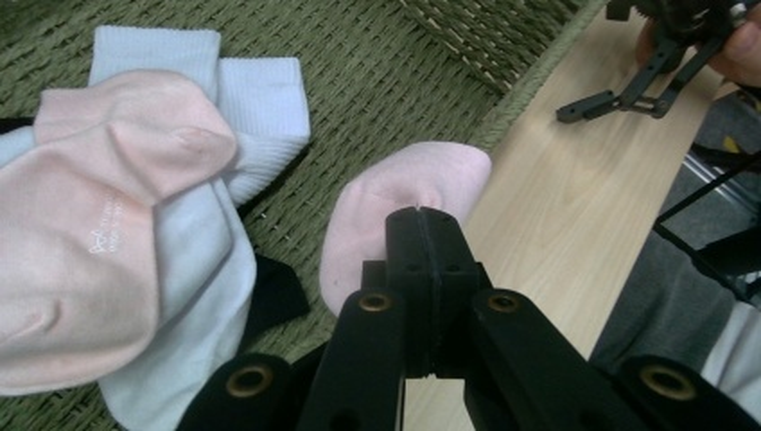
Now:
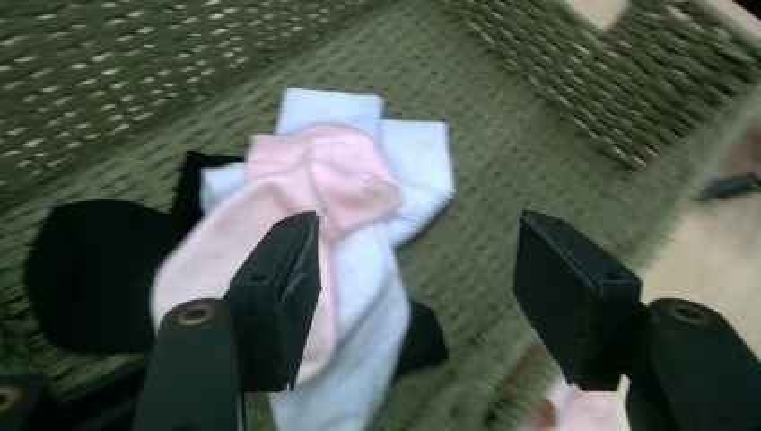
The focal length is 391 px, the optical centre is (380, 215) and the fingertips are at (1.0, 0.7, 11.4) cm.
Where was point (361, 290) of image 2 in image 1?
[196, 257]
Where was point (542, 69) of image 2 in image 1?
out of view
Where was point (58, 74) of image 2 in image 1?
out of view
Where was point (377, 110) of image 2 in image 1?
[213, 48]
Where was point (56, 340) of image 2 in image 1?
out of view
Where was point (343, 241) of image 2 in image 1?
[171, 206]
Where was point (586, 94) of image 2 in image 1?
[451, 14]
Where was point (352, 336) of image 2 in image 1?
[192, 306]
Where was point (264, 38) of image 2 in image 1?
out of view
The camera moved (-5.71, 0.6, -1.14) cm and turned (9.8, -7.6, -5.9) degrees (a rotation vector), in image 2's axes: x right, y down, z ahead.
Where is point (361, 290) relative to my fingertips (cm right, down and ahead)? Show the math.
Match in image 1: (196, 257)
Lens distortion: small
Corrected for the turn = (196, 257) rotated by (-9.8, 7.6, 5.9) degrees = (245, 306)
Disparity in x = 245 - 361 = -116 px
Pixels from centre = 245 - 380 = -135 px
Depth = (focal length · move right - pixels from centre · move ahead) / disparity = (391 · (-5.71) - (-135) · (-1.14)) / (-116) = (-2232.61 - 153.9) / (-116) = -2386.51 / (-116) = 20.6 cm
Right of the camera = (x - centre x) · depth / focal length = (361 - 380) · 20.6 / 391 = -1.0 cm
Down from the camera = (y - centre y) · depth / focal length = (290 - 215) · 20.6 / 391 = 4.0 cm
From the fingertips = (right, down, depth) - fingertips = (-1.0, 4.0, 20.6) - (1.0, 0.7, 11.4) = (-2.0, 3.3, 9.2) cm
Would closing now pinch that exact spot? no
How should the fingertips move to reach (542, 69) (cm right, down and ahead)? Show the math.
Match in image 1: out of view, so can't triangulate
Depth ≈ 30.8 cm
Right of the camera ≈ 12.9 cm
Down from the camera ≈ -11.6 cm
From the fingertips = (right, down, depth) - fingertips = (12.9, -11.6, 30.8) - (1.0, 0.7, 11.4) = (11.9, -12.3, 19.4) cm
Would closing now pinch that exact spot? no
